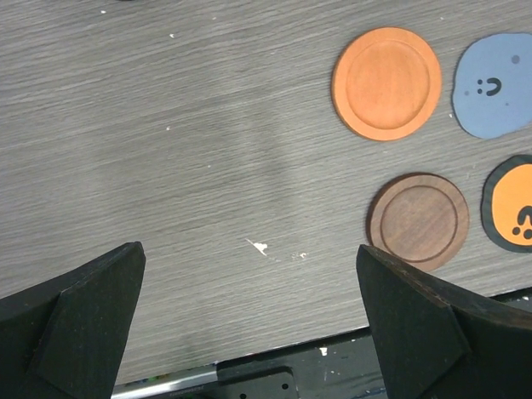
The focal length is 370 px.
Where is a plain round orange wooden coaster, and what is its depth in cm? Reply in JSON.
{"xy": [387, 71], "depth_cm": 29.6}
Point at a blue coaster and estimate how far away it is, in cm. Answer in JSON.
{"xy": [503, 78], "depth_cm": 30.4}
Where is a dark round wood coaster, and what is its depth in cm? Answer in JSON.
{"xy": [417, 225], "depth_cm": 31.9}
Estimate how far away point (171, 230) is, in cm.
31.9
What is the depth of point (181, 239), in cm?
32.0
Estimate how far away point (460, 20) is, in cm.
29.7
